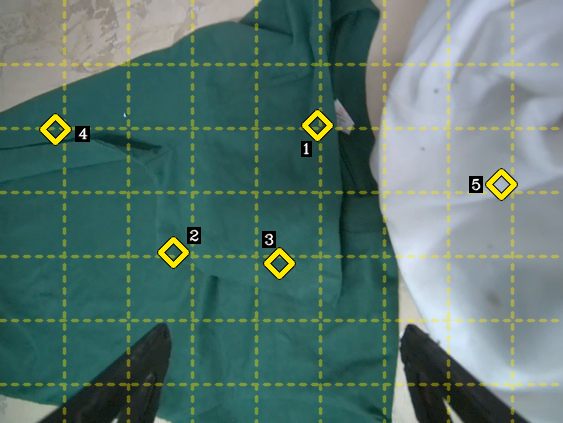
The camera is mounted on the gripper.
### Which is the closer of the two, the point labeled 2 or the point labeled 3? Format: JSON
{"value": "point labeled 3"}

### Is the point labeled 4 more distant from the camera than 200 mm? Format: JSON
{"value": true}

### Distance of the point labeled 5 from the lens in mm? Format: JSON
{"value_mm": 109}

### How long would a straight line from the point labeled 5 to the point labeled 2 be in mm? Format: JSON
{"value_mm": 257}

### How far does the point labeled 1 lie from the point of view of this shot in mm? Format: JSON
{"value_mm": 202}

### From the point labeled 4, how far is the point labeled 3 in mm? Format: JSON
{"value_mm": 329}

